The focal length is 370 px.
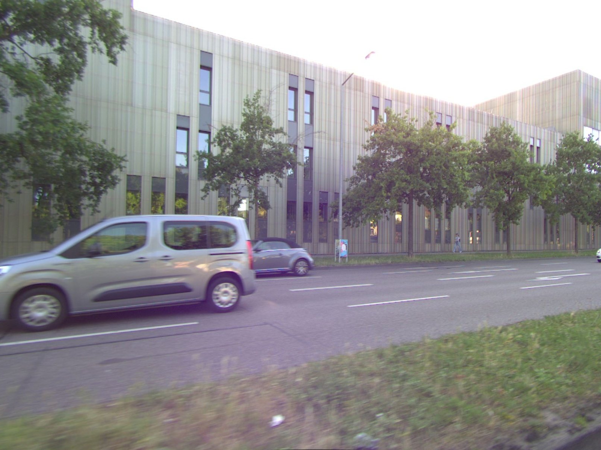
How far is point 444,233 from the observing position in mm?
33714

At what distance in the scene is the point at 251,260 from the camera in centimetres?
723

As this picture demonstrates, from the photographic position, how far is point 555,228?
42792 millimetres

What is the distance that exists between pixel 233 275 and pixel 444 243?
30.2m

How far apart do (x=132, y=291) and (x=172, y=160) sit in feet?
57.9

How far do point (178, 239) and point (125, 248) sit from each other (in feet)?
2.75

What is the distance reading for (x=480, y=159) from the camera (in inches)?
1068

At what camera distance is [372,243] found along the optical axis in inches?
1167

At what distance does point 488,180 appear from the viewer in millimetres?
25213

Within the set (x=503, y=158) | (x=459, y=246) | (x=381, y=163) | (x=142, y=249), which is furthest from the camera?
(x=459, y=246)

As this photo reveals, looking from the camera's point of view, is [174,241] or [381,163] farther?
[381,163]

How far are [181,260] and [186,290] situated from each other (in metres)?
0.50

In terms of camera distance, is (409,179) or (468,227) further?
(468,227)

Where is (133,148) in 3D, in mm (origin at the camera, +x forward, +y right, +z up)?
(21572, -9463, 4186)

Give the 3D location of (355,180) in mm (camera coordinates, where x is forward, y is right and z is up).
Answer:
(24976, 3758, 2912)

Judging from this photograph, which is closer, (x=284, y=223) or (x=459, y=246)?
(x=284, y=223)

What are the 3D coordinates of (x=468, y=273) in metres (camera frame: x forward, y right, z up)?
(13.74, 6.38, -1.77)

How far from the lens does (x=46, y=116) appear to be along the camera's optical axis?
1132 centimetres

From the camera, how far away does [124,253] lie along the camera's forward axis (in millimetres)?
6182

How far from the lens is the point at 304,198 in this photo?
87.8 ft

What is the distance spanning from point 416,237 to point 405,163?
12.4 metres

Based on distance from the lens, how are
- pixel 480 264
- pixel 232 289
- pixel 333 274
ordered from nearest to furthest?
pixel 232 289, pixel 333 274, pixel 480 264

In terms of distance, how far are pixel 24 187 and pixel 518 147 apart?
2943 centimetres
